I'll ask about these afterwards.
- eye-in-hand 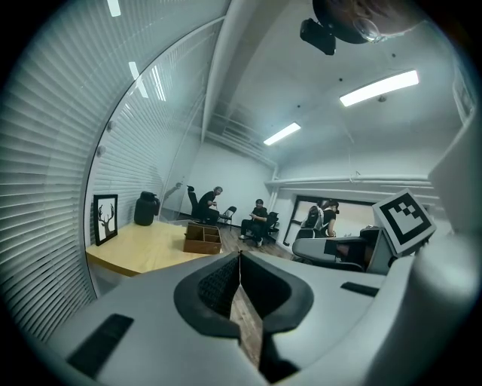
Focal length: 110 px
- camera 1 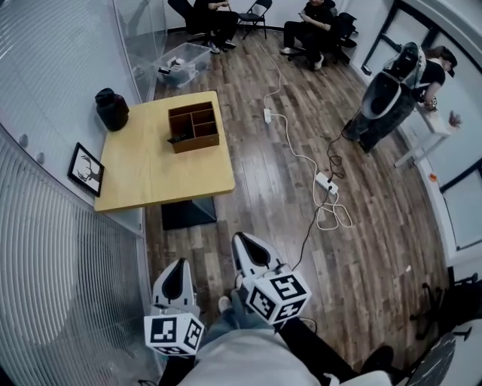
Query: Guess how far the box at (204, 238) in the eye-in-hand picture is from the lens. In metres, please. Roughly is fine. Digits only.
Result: 0.6
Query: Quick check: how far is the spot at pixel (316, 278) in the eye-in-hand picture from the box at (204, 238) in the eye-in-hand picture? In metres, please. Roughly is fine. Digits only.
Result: 0.6
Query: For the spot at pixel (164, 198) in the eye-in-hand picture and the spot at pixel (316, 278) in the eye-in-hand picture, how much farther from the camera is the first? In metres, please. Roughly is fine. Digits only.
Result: 1.3
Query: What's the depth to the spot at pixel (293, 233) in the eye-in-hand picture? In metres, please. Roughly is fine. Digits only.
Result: 3.3
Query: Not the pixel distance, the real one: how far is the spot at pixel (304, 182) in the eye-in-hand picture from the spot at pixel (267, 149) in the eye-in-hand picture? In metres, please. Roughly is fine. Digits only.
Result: 1.8
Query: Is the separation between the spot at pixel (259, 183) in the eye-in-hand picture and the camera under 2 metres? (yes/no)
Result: no
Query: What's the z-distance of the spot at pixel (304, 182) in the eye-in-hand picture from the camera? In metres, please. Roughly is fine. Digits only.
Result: 2.7
